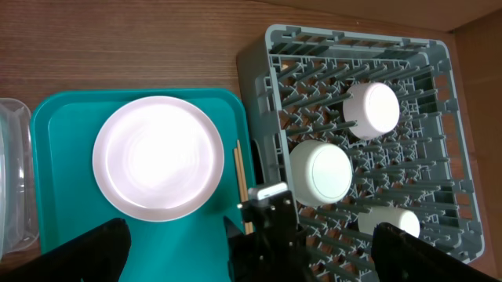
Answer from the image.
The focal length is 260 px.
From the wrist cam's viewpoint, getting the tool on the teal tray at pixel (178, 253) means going down.
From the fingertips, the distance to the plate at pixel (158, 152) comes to thirteen inches.
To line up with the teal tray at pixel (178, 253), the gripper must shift left.
